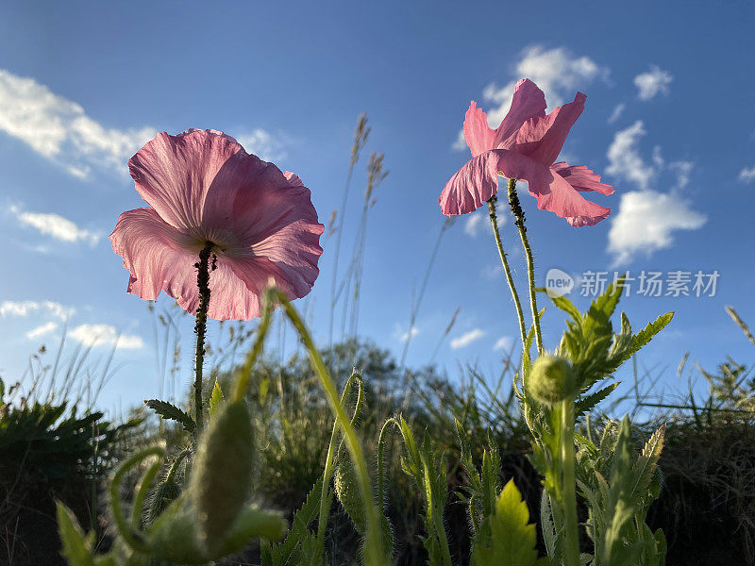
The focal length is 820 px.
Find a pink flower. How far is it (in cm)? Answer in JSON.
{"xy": [222, 218], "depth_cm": 29.8}
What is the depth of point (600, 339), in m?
0.209
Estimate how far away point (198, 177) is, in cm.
29.5
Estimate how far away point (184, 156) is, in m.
0.294
